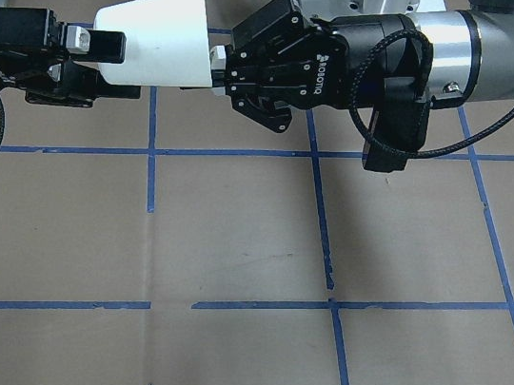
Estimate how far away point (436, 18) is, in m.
0.524
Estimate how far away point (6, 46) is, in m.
0.457
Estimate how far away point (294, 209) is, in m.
0.937
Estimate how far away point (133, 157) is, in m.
0.960
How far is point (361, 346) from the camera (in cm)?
83.6
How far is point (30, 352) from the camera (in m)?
0.816
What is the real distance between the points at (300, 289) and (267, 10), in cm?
45.1
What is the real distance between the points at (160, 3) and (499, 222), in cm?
65.9
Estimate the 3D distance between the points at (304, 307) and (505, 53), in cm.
43.8
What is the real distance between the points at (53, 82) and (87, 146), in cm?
43.0
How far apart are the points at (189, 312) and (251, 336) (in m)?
0.085
